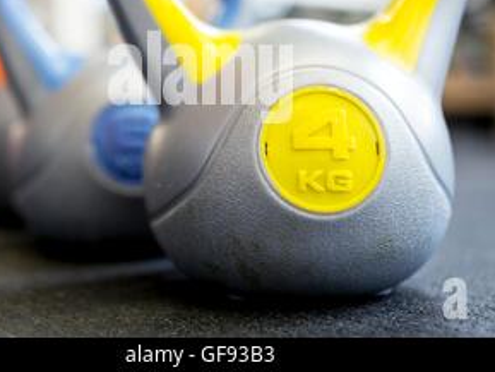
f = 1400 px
Give your best guess for how wide the gray kettlebell body at (285, 230) is. (Unit: millimetres) -> 157
Distance of the kettlebell at (312, 105) from the lens? (Unit: millimetres) -> 722
Estimate the camera's range to the gray kettlebell body at (285, 230). (Unit: millimetres) -> 709
